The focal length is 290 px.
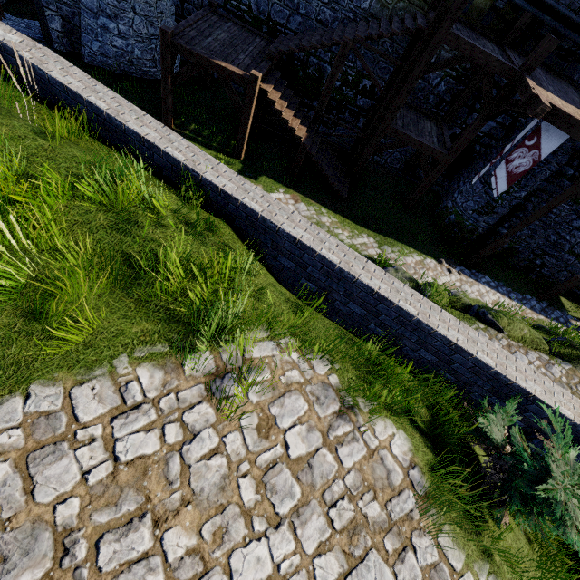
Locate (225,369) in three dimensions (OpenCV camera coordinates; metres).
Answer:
(-0.70, 0.85, 3.11)

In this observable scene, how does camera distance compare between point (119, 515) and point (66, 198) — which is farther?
point (66, 198)

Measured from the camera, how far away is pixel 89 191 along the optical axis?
3.78 m

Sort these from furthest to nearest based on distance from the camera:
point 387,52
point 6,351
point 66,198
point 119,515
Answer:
point 387,52 > point 66,198 > point 6,351 > point 119,515

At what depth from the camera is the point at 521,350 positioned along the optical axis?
29.5ft

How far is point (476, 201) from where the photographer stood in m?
13.0

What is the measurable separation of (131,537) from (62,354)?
1.69m

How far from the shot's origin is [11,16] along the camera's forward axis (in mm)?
12617

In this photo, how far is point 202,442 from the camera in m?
2.76

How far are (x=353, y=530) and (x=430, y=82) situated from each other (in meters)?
16.4

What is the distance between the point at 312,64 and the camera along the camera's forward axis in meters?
13.4

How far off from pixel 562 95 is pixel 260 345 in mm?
13444

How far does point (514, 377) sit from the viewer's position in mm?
4656

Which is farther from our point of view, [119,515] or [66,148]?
[66,148]

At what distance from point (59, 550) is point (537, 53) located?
14749mm

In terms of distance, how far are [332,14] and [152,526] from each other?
1653 centimetres

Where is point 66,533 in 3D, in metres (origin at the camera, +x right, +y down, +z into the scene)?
(-1.68, 1.83, 2.18)

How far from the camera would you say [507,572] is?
319 cm

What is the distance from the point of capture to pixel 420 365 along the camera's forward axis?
5.41 metres

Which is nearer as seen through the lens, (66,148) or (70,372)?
(70,372)

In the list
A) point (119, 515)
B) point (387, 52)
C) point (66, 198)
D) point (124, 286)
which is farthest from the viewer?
point (387, 52)

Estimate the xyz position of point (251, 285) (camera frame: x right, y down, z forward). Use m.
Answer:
(-0.56, -0.07, 4.21)

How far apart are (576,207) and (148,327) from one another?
1715 centimetres
